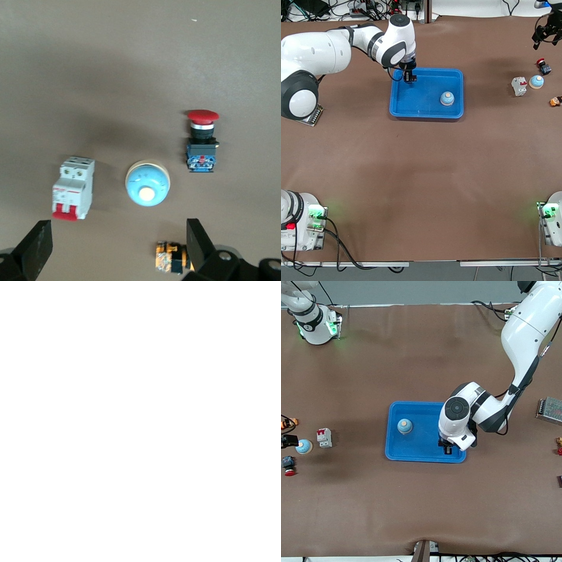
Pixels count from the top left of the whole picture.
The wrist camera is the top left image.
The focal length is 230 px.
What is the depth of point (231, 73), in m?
0.290
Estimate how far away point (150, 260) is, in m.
0.380
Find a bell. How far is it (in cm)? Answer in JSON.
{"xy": [147, 183], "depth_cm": 30.4}
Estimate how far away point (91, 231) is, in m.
0.375
